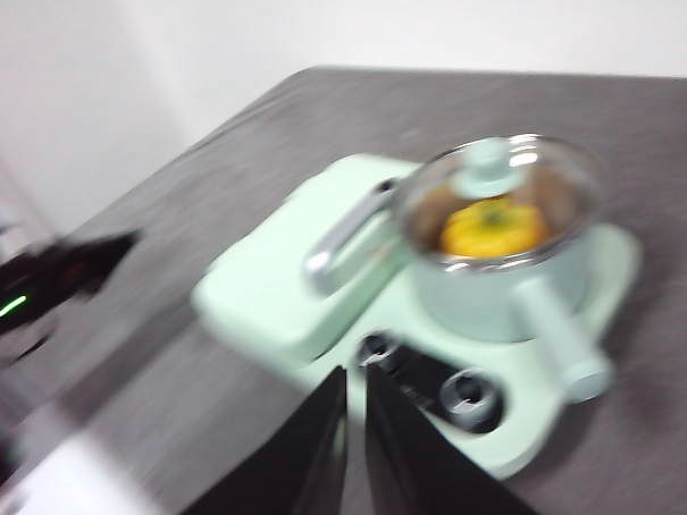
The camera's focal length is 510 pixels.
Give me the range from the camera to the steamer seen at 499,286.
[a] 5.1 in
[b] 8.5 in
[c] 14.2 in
c
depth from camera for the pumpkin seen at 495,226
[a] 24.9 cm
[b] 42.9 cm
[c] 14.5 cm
b
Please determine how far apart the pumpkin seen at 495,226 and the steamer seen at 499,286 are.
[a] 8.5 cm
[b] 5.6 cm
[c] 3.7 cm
a
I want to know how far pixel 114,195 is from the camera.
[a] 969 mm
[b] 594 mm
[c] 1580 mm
c
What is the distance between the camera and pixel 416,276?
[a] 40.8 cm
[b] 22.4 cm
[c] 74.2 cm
a
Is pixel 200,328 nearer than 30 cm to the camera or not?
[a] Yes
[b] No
b
